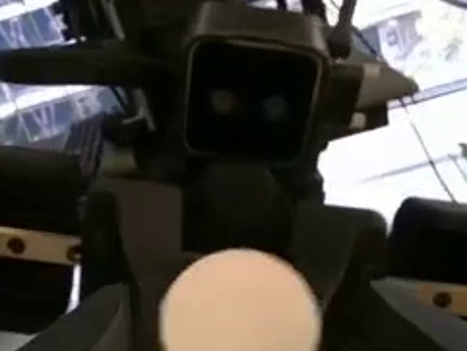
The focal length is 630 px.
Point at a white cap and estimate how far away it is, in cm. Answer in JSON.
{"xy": [237, 313], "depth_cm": 10.8}
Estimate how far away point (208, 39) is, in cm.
21.4
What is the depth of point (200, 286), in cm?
11.1
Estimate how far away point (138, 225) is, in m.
0.199
